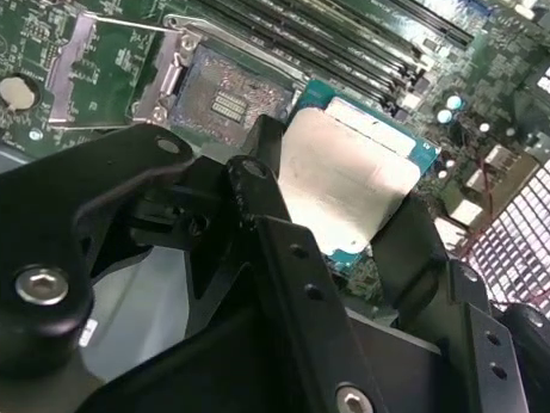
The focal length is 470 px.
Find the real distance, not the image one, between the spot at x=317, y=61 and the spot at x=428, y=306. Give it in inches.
7.2 in

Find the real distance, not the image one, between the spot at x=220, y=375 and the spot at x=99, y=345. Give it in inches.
7.1 in

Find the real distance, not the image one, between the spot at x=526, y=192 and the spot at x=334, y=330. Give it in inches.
8.6 in

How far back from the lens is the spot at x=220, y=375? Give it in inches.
2.7 in

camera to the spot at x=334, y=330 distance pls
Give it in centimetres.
7.4 cm

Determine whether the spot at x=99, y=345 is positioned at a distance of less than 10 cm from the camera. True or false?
false

